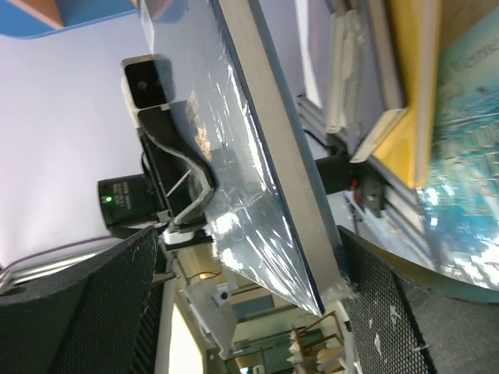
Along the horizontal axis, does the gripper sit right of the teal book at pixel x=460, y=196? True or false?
False
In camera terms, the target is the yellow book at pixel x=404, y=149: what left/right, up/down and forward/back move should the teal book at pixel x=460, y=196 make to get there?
Left: 0.036 meters, up: 0.038 meters, forward: 0.016 meters
